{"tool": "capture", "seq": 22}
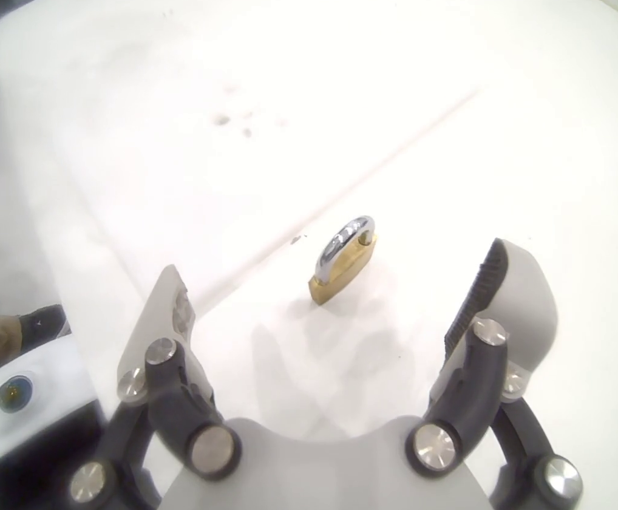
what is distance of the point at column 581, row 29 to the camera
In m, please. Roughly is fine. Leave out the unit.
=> 0.25
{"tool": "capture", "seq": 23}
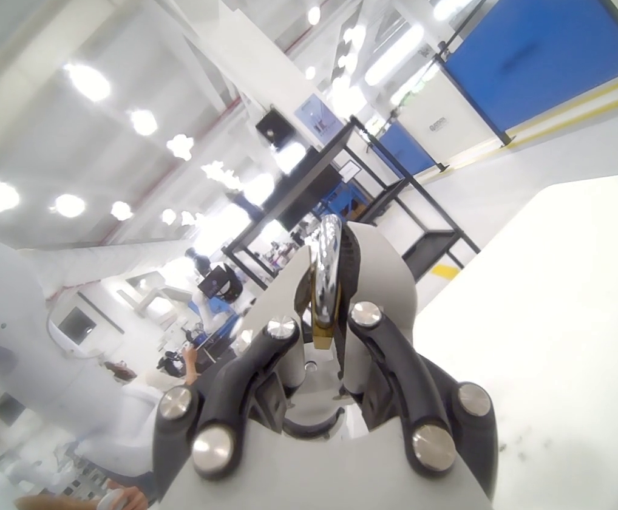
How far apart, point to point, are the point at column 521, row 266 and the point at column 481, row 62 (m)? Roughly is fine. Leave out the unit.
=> 2.68
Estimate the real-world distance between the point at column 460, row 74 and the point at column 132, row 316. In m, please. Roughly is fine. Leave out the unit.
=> 5.86
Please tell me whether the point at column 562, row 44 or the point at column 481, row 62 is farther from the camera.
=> point at column 481, row 62
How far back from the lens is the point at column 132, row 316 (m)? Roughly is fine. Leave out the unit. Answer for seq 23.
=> 5.22
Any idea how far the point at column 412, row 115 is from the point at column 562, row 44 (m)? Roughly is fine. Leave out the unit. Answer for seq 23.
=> 1.82
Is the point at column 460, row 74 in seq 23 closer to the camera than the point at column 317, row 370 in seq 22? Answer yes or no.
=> No
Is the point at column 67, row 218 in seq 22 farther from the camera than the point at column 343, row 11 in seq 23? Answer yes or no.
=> No
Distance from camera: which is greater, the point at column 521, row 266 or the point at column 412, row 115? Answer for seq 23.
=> point at column 412, row 115
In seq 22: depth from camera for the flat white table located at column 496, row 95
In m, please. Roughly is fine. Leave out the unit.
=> 0.23
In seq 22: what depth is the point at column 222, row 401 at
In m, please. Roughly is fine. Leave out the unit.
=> 0.16
